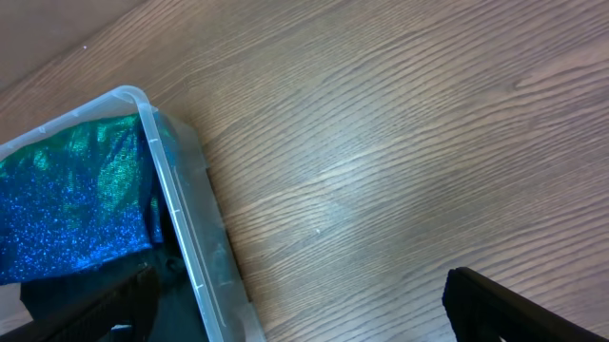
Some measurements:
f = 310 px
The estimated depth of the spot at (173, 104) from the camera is 480 mm.
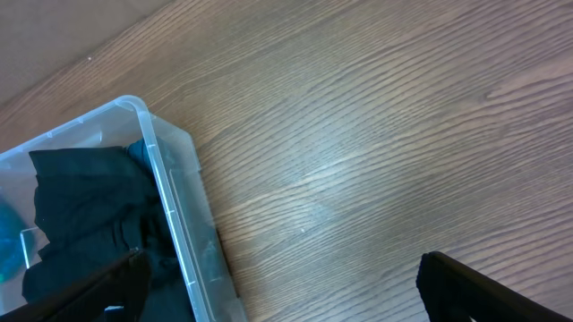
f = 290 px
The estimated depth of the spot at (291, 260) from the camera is 424 mm.
